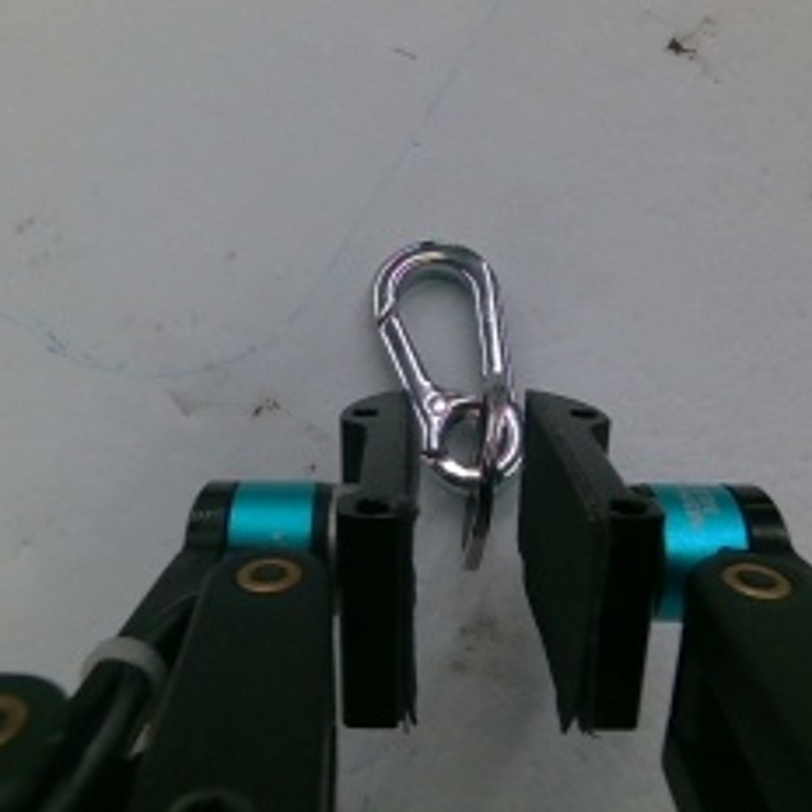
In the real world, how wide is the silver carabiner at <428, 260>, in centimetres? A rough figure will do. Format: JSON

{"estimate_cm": 2}

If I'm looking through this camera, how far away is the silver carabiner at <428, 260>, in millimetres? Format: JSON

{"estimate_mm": 144}

